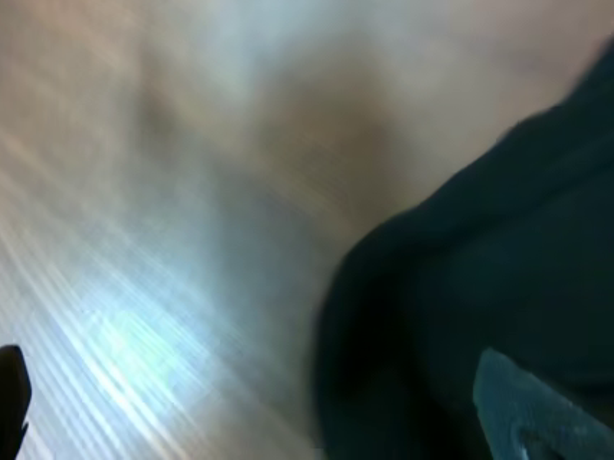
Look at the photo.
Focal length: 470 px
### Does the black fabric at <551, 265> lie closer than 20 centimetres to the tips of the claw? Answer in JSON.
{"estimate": true}

